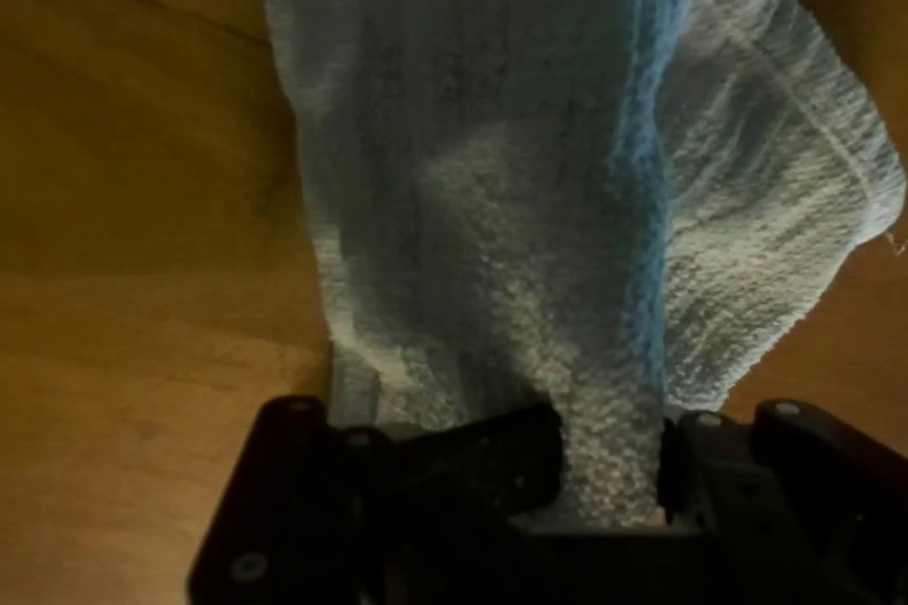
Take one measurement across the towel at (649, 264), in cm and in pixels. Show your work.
True size: about 13.9 cm
Edges: (318, 264), (840, 264)
Size in the image = 840 - 318 = 522 px
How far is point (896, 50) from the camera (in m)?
0.17
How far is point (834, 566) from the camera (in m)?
0.10
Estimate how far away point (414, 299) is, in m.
0.14
